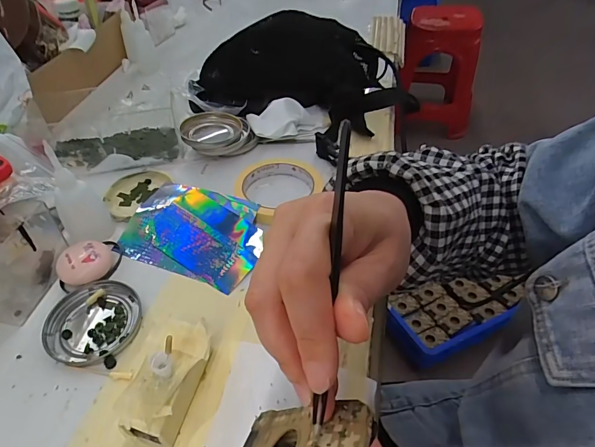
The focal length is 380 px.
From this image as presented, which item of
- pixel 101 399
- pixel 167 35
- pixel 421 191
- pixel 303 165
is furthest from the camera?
pixel 167 35

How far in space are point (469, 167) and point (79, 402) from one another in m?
0.348

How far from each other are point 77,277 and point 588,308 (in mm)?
376

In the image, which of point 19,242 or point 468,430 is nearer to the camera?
point 19,242

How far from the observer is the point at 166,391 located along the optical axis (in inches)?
9.50

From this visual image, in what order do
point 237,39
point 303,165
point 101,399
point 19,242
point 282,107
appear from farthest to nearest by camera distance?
point 237,39
point 282,107
point 303,165
point 19,242
point 101,399

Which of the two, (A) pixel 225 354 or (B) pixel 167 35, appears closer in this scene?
(A) pixel 225 354

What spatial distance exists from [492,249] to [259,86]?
0.390m

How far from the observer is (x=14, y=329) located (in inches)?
12.13

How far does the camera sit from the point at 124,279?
0.346 m

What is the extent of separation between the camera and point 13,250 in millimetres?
296

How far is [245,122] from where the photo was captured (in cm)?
51.7

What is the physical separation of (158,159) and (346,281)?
1.271 ft

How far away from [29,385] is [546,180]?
41.8 cm

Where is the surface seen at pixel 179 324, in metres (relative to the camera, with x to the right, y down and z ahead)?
(-0.090, 0.077, 0.278)

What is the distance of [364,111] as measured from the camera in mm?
522

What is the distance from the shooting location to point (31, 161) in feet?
1.229

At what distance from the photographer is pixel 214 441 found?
25.0 cm

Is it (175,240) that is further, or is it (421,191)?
(175,240)

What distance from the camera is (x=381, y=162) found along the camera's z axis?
25.1cm

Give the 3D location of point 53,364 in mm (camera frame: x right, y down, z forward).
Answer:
(-194, 112, 282)

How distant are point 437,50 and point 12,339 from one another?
6.438ft

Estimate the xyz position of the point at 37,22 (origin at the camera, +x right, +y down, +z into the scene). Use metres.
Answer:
(-0.371, -0.285, 0.523)
